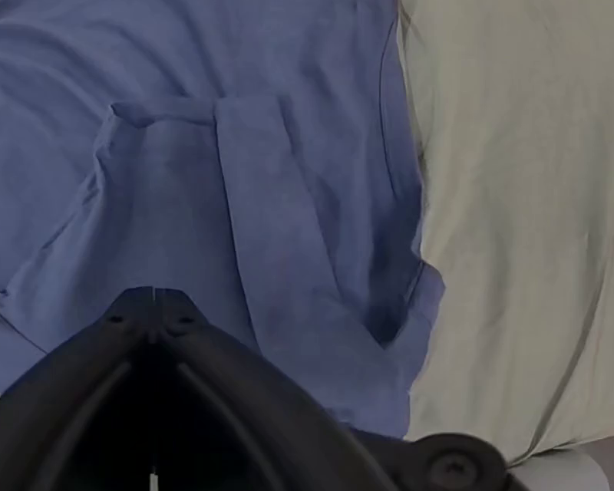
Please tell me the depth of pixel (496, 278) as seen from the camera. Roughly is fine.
23 cm

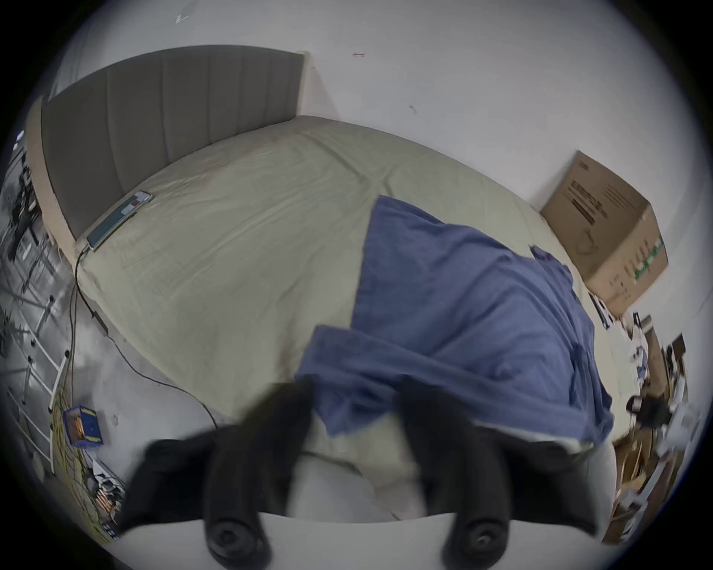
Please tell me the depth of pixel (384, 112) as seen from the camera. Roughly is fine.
82 cm

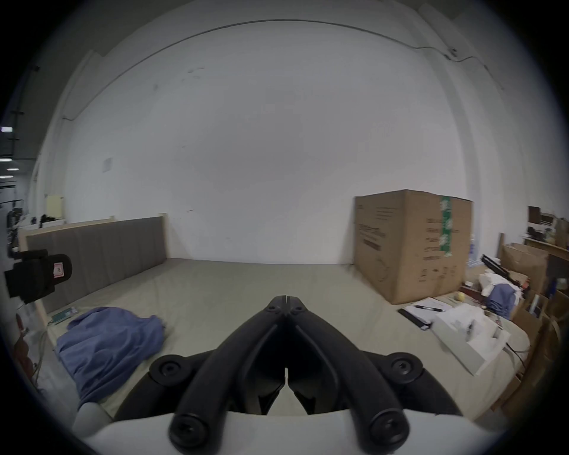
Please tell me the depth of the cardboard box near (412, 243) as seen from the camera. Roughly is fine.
56 cm

